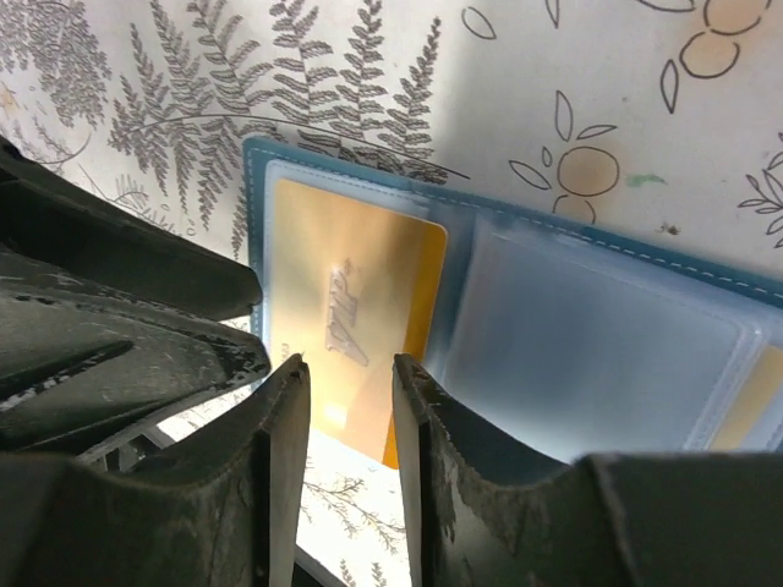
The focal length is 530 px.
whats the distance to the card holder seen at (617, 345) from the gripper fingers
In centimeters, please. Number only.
7
